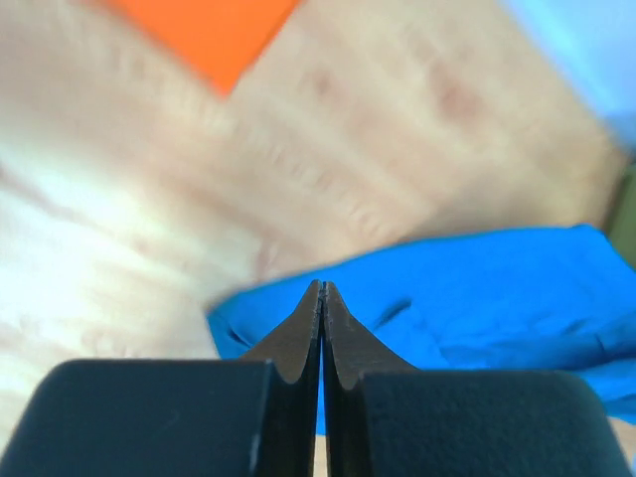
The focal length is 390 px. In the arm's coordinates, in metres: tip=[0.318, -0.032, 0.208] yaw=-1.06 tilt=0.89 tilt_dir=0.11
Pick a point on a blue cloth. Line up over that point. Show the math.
Blue cloth: pixel (529, 298)
Going straight down, the gripper lands at: (219, 249)
Offset right in the picture ≈ 0.340 m
Offset up in the picture ≈ -0.063 m
Picture right, in the arm's axes = (cos(yaw), sin(yaw)) = (cos(-1.06), sin(-1.06)) = (0.489, -0.872)
Picture up, in the arm's axes = (-sin(yaw), cos(yaw)) = (0.872, 0.489)
Move = offset right × picture right + offset up × picture up = 0.340 × (0.489, -0.872) + (-0.063) × (0.872, 0.489) = (0.111, -0.327) m
Goal = tip + move = (0.318, -0.032) + (0.111, -0.327) = (0.429, -0.359) m
Distance to move = √(0.111² + (-0.327)²) = 0.345 m
Lined up before the move (within 0.02 m)? 0.345 ≥ 0.02, so no
